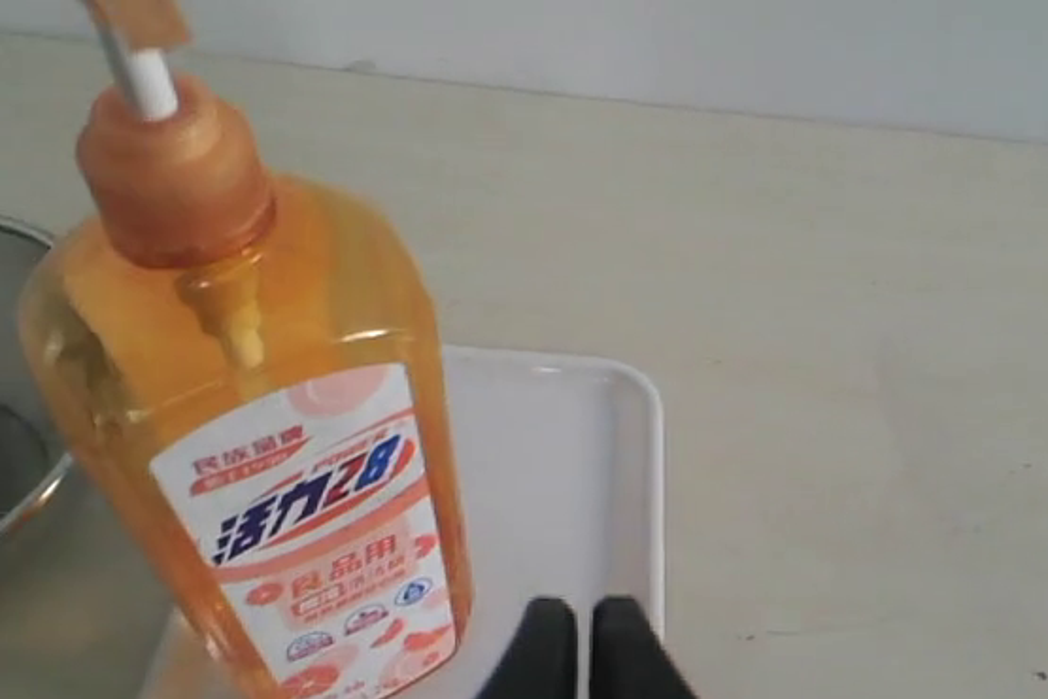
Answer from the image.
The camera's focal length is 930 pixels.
<question>How far away from the viewer does the orange soap bottle at x=229, y=331 sit, in centimeters?</question>
<answer>21.2 centimetres.</answer>
<question>Tell me if the orange soap bottle at x=229, y=331 is wider than 20 centimetres. Answer yes or no.</question>
<answer>No.</answer>
